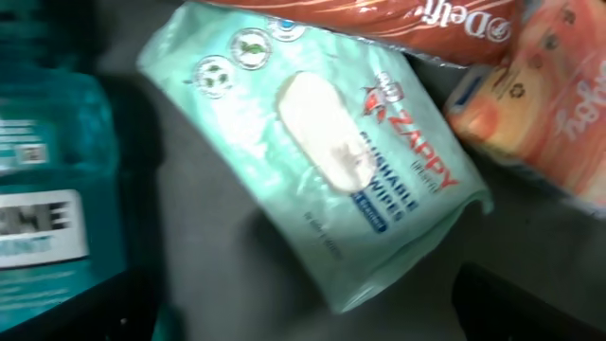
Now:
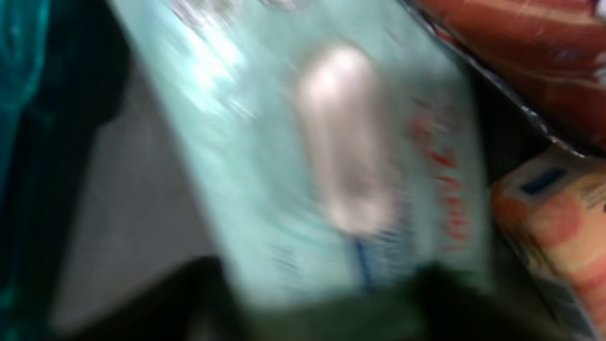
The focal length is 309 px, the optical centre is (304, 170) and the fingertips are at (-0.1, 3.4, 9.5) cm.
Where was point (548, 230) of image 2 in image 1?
[480, 126]
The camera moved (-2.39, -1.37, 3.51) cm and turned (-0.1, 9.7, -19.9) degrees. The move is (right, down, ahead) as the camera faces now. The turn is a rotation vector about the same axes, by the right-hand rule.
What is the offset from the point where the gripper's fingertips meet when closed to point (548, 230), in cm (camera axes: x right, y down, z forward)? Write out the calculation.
Match in image 1: (480, 126)
Lens distortion: small
Without the rotation = (480, 126) rotated by (0.1, -9.7, 19.9) degrees = (421, 178)
Disparity in x = 421 - 548 = -127 px
Pixels from centre = 421 - 304 = 117 px
Depth = (focal length · move right - pixels from centre · move ahead) / disparity = (309 · (-2.39) - 117 · 3.51) / (-127) = (-738.51 - 410.67) / (-127) = -1149.18 / (-127) = 9.0 cm
Right of the camera ≈ 7.3 cm
Down from the camera ≈ 1.8 cm
Offset = (right, down, depth) - fingertips = (7.3, 1.8, 9.0) - (-0.1, 3.4, 9.5) = (7.4, -1.6, -0.5) cm
Is that point where the fingertips would close? no
